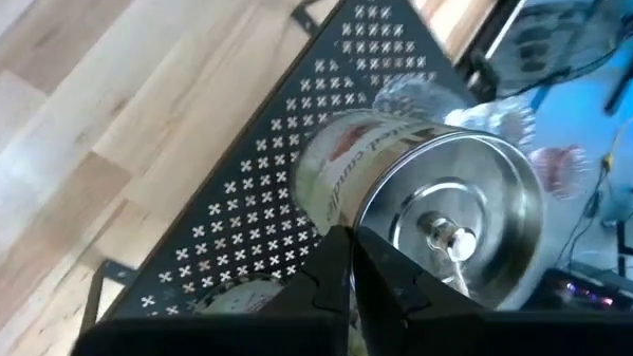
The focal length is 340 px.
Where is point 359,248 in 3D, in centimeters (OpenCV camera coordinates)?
(1.1, 1.8, 8.7)

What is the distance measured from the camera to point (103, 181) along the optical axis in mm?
294

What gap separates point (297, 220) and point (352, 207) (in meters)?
0.130

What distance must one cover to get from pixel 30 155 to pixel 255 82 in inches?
7.75

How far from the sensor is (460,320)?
0.040m

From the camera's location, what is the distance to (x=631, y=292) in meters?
2.006

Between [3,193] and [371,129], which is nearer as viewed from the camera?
[371,129]

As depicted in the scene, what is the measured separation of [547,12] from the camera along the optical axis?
4.628 feet

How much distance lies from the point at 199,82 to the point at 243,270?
0.188 metres

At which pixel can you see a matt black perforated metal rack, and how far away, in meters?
[257,199], 0.217 meters

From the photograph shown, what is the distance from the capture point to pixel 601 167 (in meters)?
2.338

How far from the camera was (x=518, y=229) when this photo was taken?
137 mm

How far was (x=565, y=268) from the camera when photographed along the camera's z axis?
234.7 centimetres

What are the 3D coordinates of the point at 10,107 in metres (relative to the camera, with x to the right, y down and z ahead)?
(-0.232, -0.053, 0.257)

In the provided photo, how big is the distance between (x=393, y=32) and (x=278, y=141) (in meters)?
0.118

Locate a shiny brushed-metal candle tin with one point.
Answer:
(443, 218)

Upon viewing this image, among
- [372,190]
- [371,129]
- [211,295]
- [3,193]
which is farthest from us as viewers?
[3,193]

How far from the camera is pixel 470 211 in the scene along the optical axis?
128mm

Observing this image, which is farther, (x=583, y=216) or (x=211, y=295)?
(x=583, y=216)
